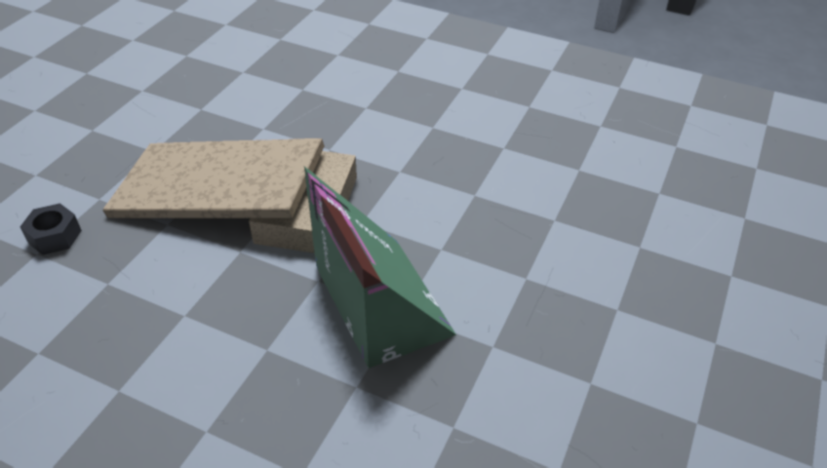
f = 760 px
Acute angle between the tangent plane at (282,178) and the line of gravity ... 79°
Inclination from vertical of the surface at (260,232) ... 0°
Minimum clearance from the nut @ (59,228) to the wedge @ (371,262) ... 10.6 cm
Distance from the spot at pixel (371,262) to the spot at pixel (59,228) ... 14.8 cm
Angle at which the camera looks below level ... 45°
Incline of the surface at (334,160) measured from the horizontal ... 0°
